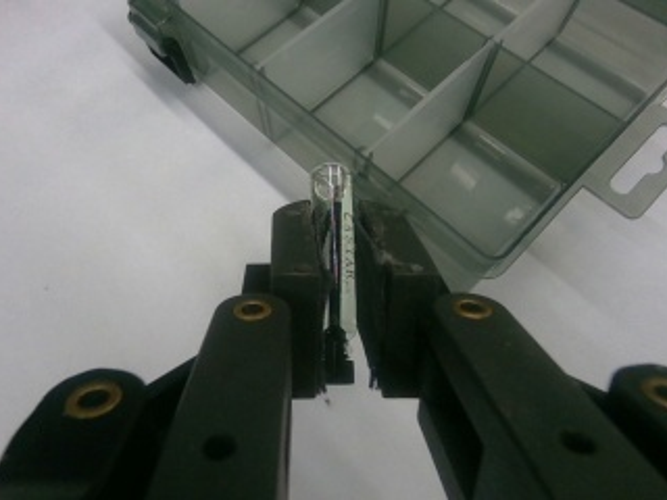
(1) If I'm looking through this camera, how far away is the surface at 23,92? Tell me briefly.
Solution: Estimated at 7.7 in.
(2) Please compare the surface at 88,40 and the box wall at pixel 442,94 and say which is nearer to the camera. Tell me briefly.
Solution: The nearer one is the box wall at pixel 442,94.
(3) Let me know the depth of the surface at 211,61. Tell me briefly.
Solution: Depth: 6.5 in.
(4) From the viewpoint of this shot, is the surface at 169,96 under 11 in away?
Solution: Yes
